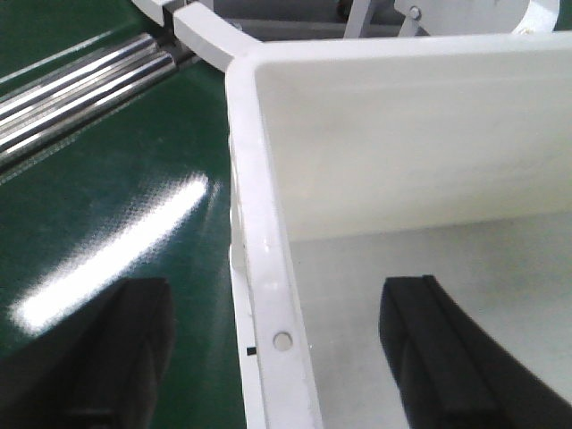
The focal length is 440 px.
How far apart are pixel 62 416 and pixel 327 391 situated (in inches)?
12.29

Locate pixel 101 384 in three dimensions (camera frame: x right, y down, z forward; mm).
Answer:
(-29, 32, 76)

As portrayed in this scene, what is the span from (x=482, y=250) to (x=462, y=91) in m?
0.214

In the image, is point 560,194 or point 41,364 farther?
point 560,194

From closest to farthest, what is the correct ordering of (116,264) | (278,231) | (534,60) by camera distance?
(278,231) < (534,60) < (116,264)

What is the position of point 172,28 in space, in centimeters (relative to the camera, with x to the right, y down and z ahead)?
(-12.5, -20.5, 54.4)

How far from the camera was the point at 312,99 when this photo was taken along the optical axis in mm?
251

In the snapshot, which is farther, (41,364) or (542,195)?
(542,195)

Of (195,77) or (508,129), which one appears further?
(195,77)

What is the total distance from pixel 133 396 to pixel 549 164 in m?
0.372

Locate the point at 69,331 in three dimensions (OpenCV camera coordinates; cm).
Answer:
(-3.9, 2.5, 8.4)

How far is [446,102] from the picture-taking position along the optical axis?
0.270 m

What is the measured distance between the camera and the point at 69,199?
426 mm

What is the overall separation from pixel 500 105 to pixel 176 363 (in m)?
0.302

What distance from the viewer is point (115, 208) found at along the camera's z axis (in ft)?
1.391

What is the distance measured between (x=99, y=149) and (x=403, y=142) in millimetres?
312

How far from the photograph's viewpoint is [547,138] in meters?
0.323

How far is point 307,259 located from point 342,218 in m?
0.053

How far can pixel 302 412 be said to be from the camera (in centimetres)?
14.4

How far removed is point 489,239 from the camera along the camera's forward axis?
1.413ft

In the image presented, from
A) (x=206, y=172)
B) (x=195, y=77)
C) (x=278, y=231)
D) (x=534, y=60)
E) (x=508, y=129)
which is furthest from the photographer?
(x=195, y=77)

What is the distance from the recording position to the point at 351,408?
345mm

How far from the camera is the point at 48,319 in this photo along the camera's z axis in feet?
1.201
